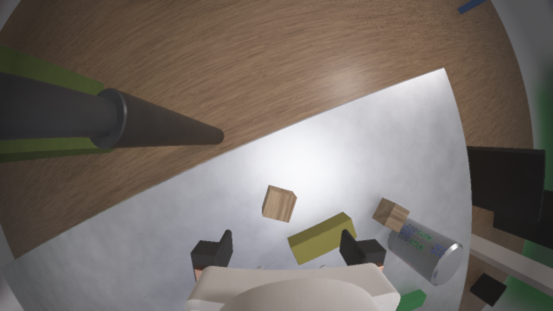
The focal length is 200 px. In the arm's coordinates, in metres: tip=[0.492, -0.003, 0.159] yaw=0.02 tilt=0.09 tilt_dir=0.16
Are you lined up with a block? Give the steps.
Block: pixel (278, 204)
Where the gripper would land: (277, 209)
Error right in the picture ~ 0.002 m
Error up in the picture ~ 0.006 m
Picture right, in the arm's axes = (cos(yaw), sin(yaw)) = (cos(0.02), sin(0.02)) = (1.000, 0.020)
Picture up, in the arm's axes = (-sin(yaw), cos(yaw)) = (-0.020, 1.000)
Move = error right * picture right + error up * picture up = 0.002 * (1.000, 0.020) + 0.006 * (-0.020, 1.000) = (0.002, 0.006) m
Goal = tip + move = (0.492, -0.003) + (0.002, 0.006) = (0.494, 0.003) m
Length of the move = sqrt(0.002**2 + 0.006**2) = 0.006 m
Lined up (within 0.02 m)? 0.006 < 0.02, so yes
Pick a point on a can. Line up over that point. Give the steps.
Can: pixel (426, 251)
Where the gripper would land: (277, 209)
Error right in the picture ~ 0.193 m
Error up in the picture ~ -0.060 m
Picture right, in the arm's axes = (cos(yaw), sin(yaw)) = (cos(0.02), sin(0.02)) = (1.000, 0.020)
Picture up, in the arm's axes = (-sin(yaw), cos(yaw)) = (-0.020, 1.000)
Move = error right * picture right + error up * picture up = 0.193 * (1.000, 0.020) + (-0.060) * (-0.020, 1.000) = (0.194, -0.056) m
Goal = tip + move = (0.492, -0.003) + (0.194, -0.056) = (0.686, -0.059) m
Length of the move = sqrt(0.194**2 + (-0.056)**2) = 0.202 m
Lined up to begin with (within 0.02 m)? 0.202 >= 0.02, so no
